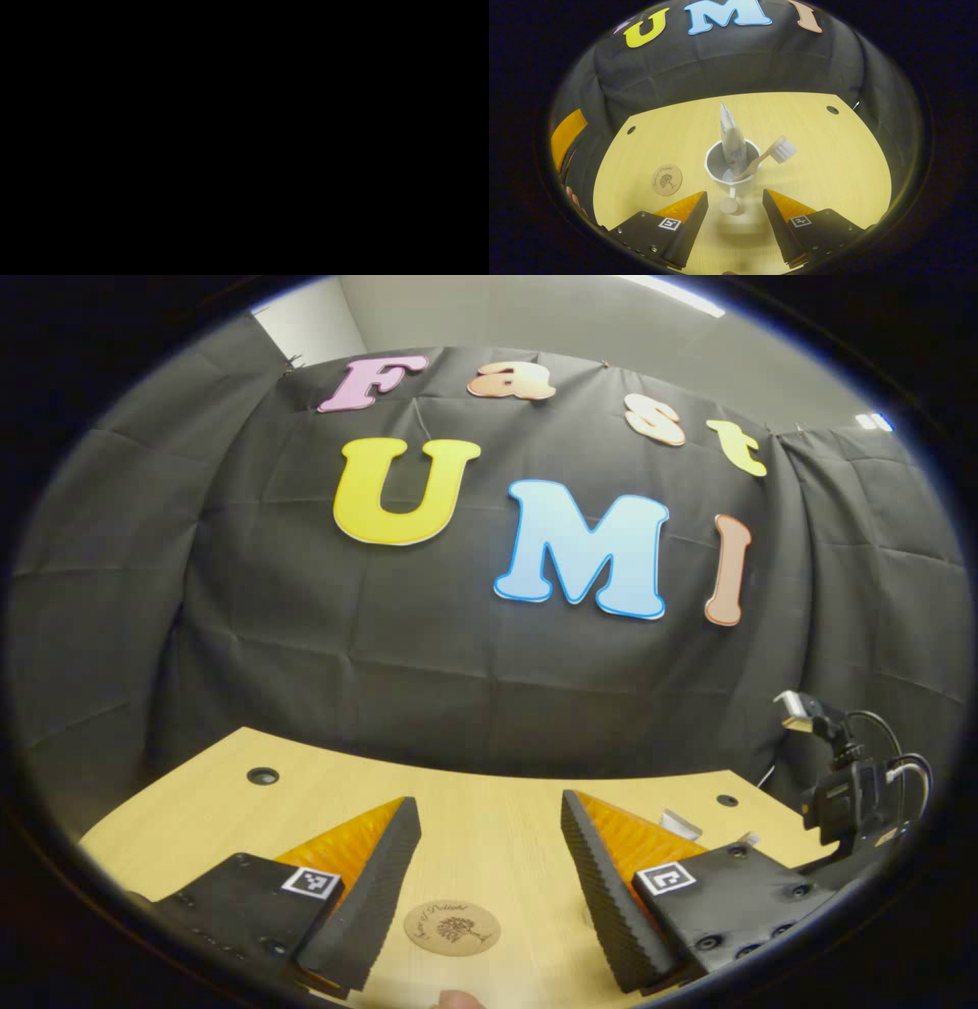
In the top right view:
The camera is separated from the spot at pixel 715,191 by 8.7 in.
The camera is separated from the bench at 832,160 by 8.5 in.
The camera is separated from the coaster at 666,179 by 9.7 in.
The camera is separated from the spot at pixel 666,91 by 21.5 in.
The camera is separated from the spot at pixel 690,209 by 4.0 in.
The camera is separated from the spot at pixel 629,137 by 15.2 in.
